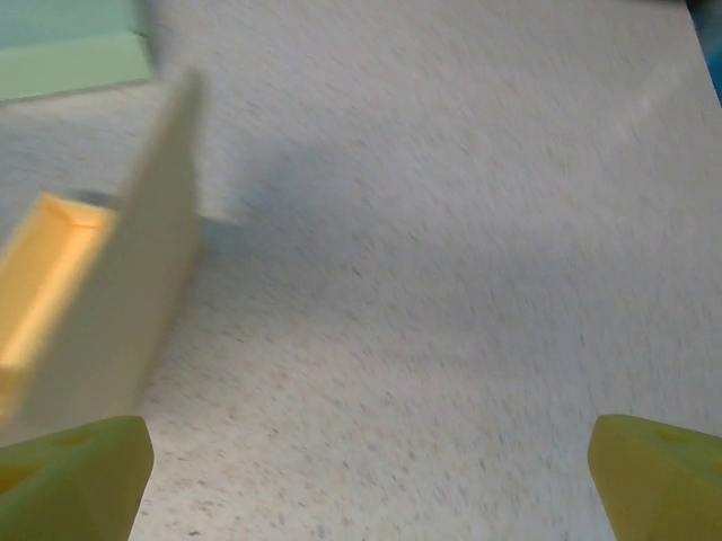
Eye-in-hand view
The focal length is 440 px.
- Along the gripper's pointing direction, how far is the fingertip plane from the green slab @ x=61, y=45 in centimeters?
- 34 cm.
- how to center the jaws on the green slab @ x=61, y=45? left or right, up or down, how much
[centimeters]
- 25 cm left, then 8 cm up.
